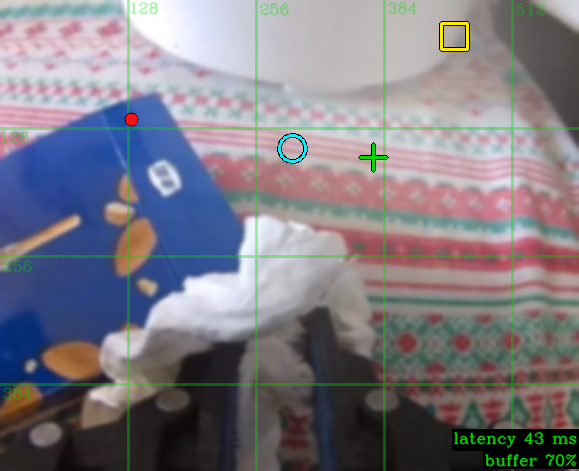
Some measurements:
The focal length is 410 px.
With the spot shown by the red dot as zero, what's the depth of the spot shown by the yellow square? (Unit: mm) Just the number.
65
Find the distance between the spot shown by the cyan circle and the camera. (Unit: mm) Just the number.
181
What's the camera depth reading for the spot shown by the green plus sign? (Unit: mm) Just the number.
185
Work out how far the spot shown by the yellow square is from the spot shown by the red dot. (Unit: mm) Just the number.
177
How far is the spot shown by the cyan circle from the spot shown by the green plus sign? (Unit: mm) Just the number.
37
